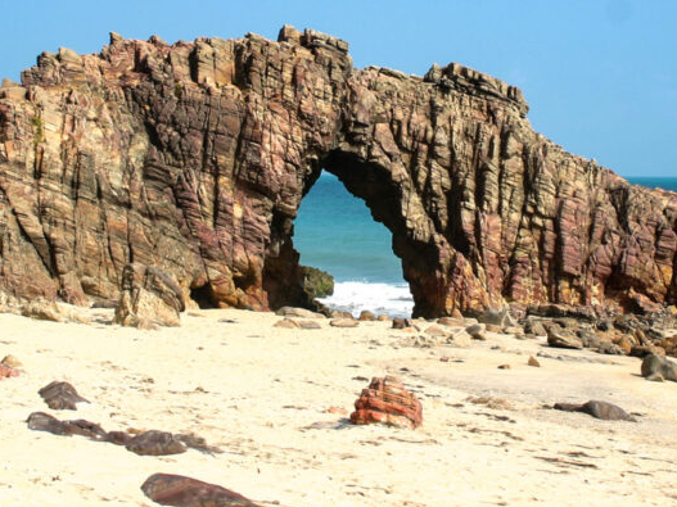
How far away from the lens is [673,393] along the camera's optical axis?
18.5 metres

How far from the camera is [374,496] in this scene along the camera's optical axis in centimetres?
1004

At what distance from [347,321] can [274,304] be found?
5507 millimetres

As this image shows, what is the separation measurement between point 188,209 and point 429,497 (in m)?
18.1

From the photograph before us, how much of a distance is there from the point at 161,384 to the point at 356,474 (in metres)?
5.67

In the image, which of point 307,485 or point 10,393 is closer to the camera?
point 307,485

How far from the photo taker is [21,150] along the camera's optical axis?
80.9ft

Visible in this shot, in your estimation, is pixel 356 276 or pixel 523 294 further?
pixel 356 276

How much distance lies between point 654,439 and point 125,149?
1756 cm

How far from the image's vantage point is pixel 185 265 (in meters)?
26.6

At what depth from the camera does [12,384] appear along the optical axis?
13503 millimetres

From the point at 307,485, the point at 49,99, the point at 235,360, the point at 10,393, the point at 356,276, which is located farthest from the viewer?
the point at 356,276

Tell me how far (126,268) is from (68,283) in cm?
150

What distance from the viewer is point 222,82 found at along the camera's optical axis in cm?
2813

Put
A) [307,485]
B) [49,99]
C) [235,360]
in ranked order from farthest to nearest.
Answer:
[49,99], [235,360], [307,485]

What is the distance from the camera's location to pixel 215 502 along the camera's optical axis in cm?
863

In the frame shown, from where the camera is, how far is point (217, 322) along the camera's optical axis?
24292 mm

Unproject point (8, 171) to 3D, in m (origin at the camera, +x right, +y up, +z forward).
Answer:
(-8.61, 2.15, 24.40)

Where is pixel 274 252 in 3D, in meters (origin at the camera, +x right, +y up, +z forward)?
(-2.02, 0.05, 29.33)

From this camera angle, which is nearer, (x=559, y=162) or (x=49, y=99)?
(x=49, y=99)

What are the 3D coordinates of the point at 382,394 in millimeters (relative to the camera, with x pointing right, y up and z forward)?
(653, -2100, 13815)

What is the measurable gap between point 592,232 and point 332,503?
22.8m

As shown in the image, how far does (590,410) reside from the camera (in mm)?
15845
